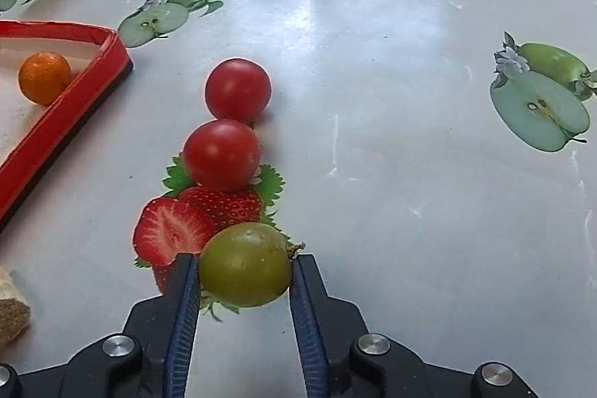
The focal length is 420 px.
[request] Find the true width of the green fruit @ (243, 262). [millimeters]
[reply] 27
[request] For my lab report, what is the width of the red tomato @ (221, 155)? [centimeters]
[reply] 3.4
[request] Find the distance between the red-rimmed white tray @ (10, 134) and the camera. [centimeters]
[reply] 25.2
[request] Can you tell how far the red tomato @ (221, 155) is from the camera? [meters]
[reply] 0.173
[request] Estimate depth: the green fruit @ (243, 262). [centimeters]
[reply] 11.3
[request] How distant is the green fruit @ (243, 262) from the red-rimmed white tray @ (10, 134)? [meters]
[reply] 0.214
